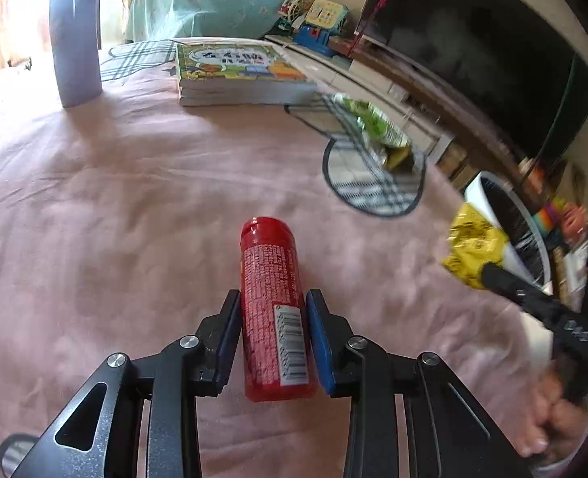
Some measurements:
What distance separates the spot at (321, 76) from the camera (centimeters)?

109 cm

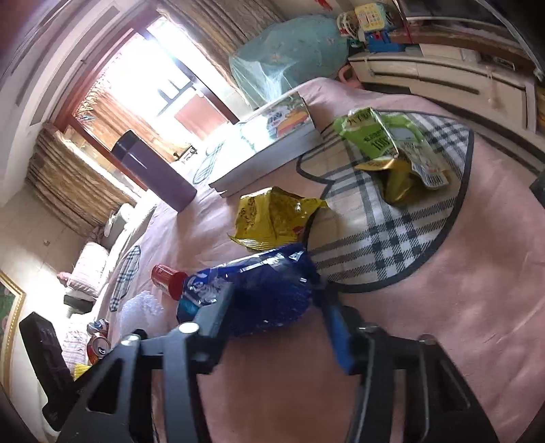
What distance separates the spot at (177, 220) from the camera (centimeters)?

37 cm

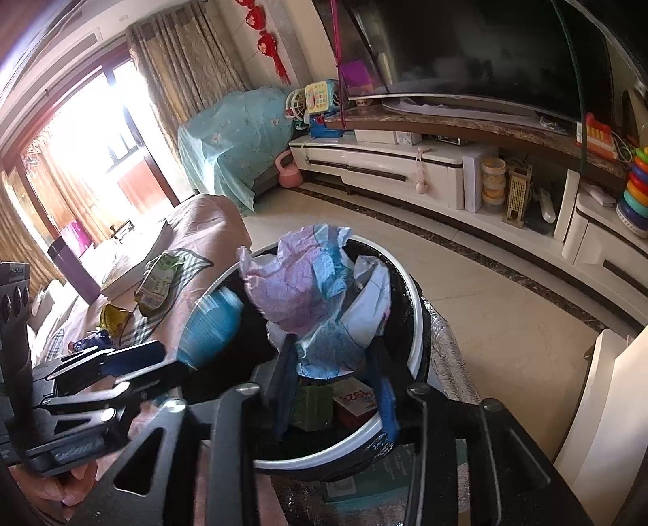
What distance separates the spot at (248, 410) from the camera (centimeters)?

6 cm

